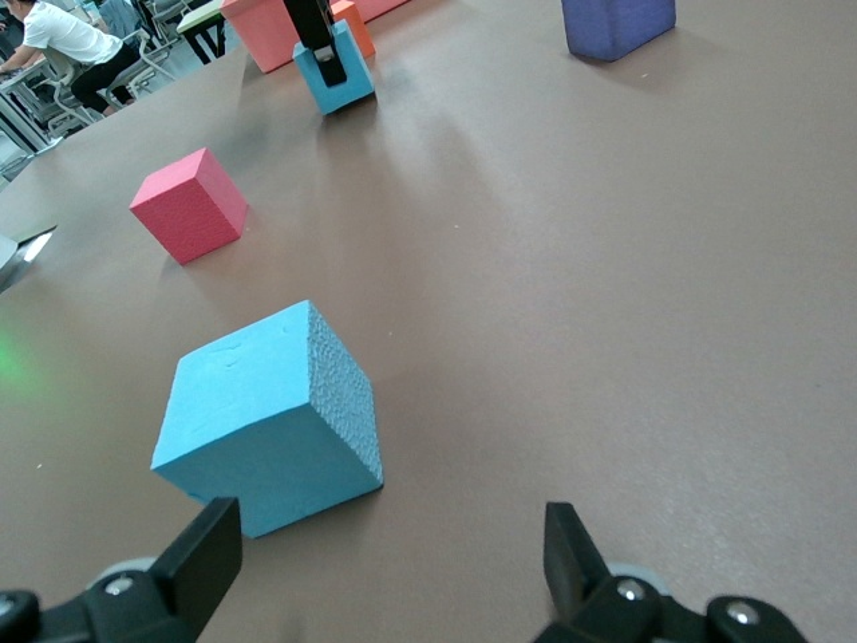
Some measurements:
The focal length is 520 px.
object width the blue block at (269, 421) = 9 centimeters
the blue block at (269, 421) camera distance = 17 centimeters
